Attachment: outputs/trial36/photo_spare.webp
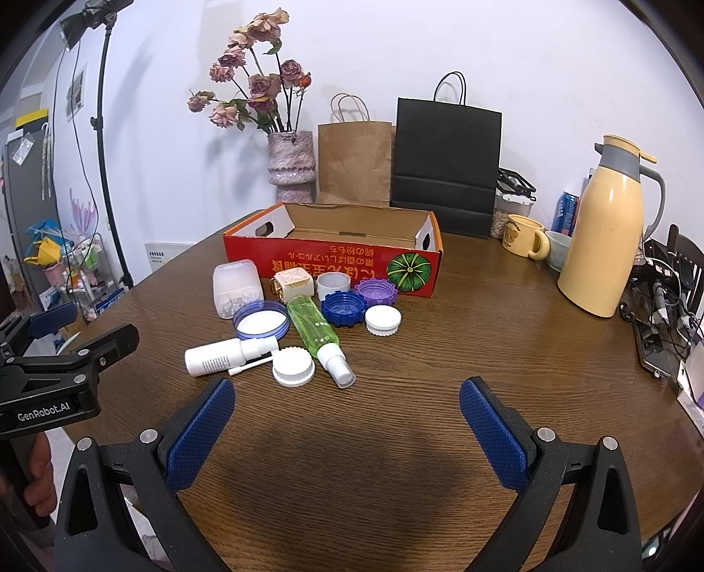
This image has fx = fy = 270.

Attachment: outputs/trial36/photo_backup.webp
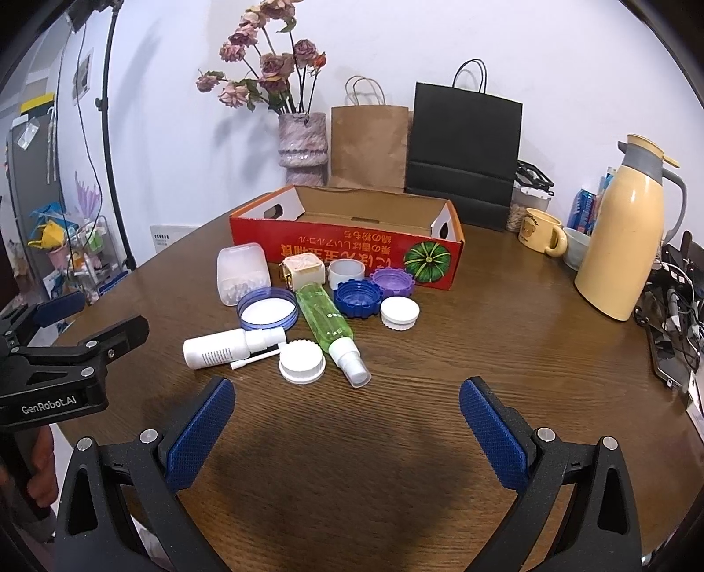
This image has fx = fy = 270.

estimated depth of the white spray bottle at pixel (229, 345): 0.218 meters.
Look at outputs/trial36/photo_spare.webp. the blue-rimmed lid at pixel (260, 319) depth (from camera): 0.316 meters.
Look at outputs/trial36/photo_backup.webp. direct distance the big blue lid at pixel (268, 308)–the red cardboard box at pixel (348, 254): 0.124 meters.
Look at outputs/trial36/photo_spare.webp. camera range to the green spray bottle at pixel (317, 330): 0.261 meters.
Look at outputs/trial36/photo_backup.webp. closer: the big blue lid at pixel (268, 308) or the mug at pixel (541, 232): The big blue lid.
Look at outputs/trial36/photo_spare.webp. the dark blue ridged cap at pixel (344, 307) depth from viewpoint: 0.325 meters.
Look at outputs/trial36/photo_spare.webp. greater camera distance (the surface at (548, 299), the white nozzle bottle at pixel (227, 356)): The surface at (548, 299).
